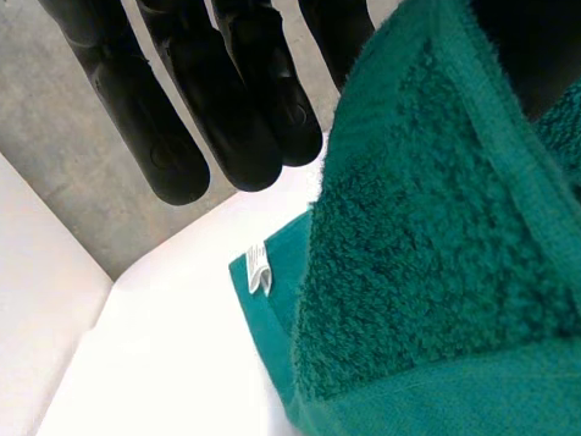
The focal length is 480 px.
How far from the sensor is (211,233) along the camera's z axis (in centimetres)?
56.2

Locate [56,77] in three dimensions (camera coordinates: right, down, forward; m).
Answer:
(-0.283, -0.171, 0.580)

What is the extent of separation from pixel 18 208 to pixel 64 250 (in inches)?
2.76

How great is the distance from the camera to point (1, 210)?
0.523m

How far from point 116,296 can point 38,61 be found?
0.294 meters

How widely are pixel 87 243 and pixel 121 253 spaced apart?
45 millimetres

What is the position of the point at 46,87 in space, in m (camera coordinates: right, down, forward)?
(-0.295, -0.159, 0.581)

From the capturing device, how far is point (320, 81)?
65.2 cm

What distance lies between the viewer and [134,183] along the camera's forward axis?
64.0 centimetres

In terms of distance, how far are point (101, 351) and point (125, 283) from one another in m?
0.149

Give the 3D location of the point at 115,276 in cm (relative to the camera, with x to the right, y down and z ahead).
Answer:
(-24.1, 8.0, 67.1)

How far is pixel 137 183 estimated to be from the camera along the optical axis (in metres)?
0.640

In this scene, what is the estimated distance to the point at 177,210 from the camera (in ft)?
2.175

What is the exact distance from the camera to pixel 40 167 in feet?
1.993

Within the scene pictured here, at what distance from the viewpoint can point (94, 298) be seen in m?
0.577

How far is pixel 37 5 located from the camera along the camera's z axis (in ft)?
1.816
